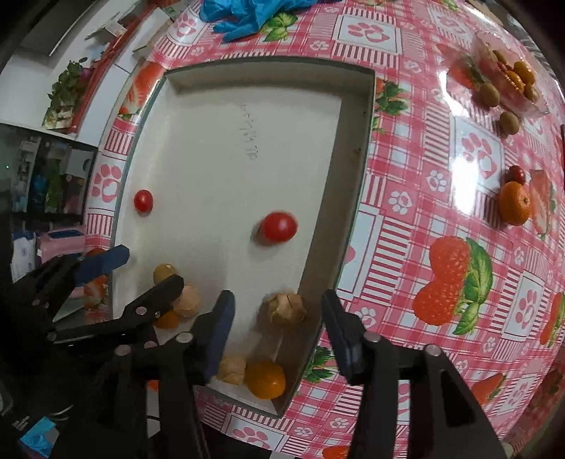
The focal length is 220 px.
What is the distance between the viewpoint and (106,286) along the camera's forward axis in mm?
216

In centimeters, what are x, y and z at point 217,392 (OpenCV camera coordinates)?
(-5.4, 13.7, 15.7)

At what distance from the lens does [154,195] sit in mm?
199

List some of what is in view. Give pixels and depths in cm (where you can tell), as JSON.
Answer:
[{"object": "small orange", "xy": [265, 380], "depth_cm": 14.8}, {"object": "blurred red tomato", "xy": [278, 226], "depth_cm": 14.9}, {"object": "clear container", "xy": [509, 81]}]

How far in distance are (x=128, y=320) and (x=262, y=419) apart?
0.187 meters

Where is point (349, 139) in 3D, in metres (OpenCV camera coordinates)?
(0.057, -0.080, 0.152)

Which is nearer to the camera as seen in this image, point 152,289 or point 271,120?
point 152,289

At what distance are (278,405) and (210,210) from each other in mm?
181

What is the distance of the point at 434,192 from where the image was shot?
14.0 centimetres

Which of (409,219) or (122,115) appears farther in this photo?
(122,115)

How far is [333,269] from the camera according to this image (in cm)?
15.9

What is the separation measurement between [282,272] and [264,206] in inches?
2.12

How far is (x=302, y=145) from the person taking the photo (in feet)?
0.529

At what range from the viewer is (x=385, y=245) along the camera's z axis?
5.98 inches

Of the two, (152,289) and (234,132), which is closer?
(152,289)

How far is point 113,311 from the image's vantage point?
188 mm

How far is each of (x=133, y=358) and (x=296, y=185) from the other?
6.01 inches

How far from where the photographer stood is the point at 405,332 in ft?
0.483
